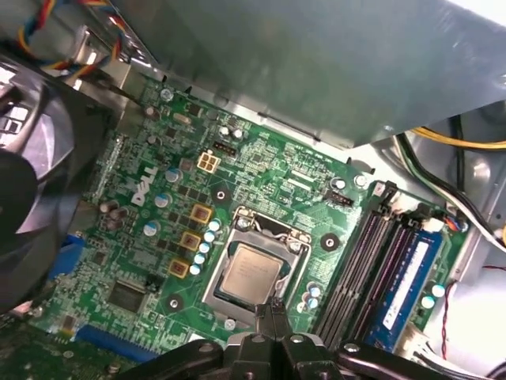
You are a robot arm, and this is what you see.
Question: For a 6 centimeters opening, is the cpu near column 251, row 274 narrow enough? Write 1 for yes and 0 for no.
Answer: 1

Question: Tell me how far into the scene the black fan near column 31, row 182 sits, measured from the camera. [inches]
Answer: 4.3 inches

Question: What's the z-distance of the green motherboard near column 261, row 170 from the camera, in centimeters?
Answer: 19.9 centimeters

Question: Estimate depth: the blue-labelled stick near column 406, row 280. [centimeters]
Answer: 18.3 centimeters

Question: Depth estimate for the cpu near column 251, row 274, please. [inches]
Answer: 7.6 inches

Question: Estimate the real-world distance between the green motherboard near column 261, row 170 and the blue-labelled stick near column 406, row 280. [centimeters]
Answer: 10.9 centimeters

